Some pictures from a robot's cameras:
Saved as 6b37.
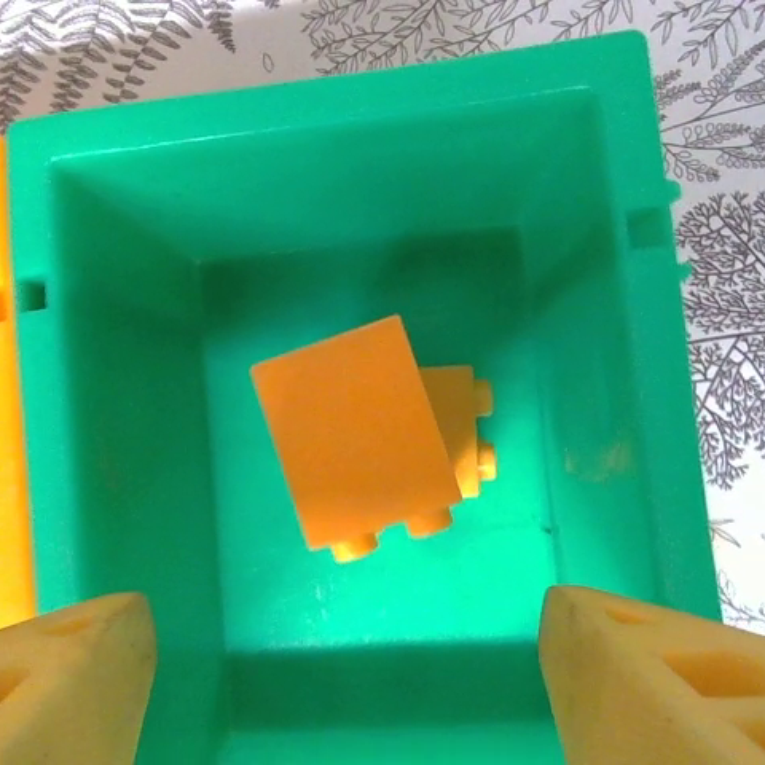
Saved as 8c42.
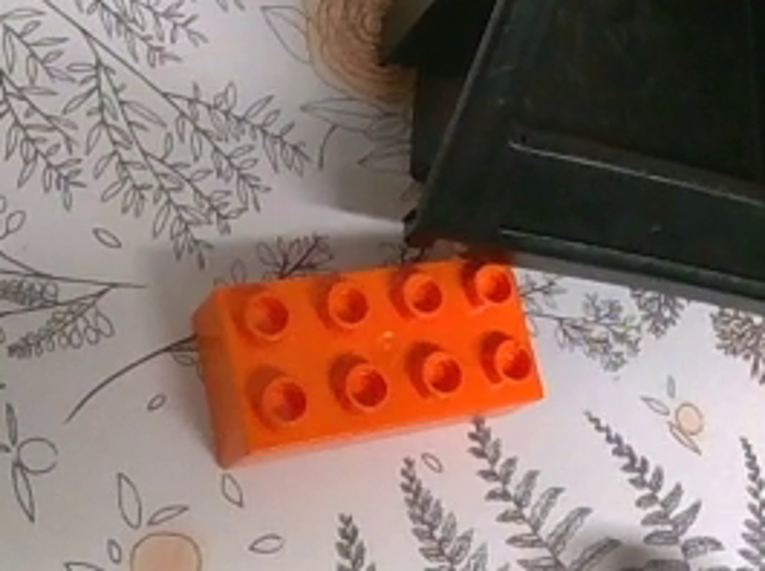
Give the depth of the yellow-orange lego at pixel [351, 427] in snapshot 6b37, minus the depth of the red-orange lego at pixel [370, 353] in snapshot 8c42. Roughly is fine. -4 inches
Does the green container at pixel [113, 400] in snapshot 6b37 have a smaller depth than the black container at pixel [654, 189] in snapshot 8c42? yes
